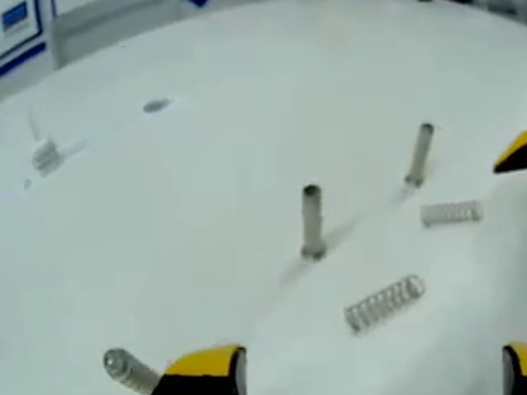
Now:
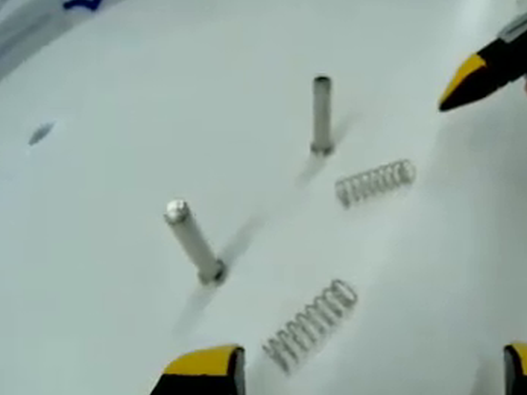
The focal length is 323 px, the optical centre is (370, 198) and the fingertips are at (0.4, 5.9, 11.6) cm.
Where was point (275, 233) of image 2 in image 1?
[369, 233]
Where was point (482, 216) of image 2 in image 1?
[524, 258]
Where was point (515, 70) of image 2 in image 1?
out of view
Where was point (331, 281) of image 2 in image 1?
[407, 276]
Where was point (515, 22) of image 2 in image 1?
out of view
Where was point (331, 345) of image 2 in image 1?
[396, 322]
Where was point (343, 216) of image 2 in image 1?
[423, 234]
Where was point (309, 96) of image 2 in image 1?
[412, 137]
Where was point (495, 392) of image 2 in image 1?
[493, 393]
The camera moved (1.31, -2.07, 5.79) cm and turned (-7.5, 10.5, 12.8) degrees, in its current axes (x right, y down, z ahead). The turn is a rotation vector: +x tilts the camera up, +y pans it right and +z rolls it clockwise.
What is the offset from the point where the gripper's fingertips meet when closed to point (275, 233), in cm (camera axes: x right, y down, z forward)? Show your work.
Same point in image 1: (369, 233)
Lens distortion: too large to triangulate
Estimated depth ≈ 18.2 cm
Right of the camera = (x - centre x) * depth / focal length = (275 - 370) * 18.2 / 323 = -5.4 cm
Down from the camera = (y - centre y) * depth / focal length = (233 - 198) * 18.2 / 323 = 2.0 cm
Offset = (right, down, depth) - fingertips = (-5.4, 2.0, 18.2) - (0.4, 5.9, 11.6) = (-5.8, -3.9, 6.6) cm
Would closing now pinch that exact spot? no
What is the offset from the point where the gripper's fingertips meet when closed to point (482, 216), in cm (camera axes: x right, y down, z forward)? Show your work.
Same point in image 1: (524, 258)
Lens distortion: significant, but it mostly cancels in the depth
Corrected for the turn = (524, 258) rotated by (7.5, -10.5, -12.8) degrees = (460, 186)
Shift in y = 186 - 216 = -30 px
Pixels from centre = 186 - 198 = -12 px
Depth = (focal length * move down - pixels from centre * move ahead) / shift = (323 * (-2.07) - (-12) * 5.79) / (-30) = (-668.61 - (-69.48)) / (-30) = -599.13 / (-30) = 20.0 cm
Right of the camera ≈ 7.3 cm
Down from the camera ≈ 1.1 cm
Offset = (right, down, depth) - fingertips = (7.3, 1.1, 20.0) - (0.4, 5.9, 11.6) = (6.9, -4.8, 8.4) cm
Would closing now pinch that exact spot? no
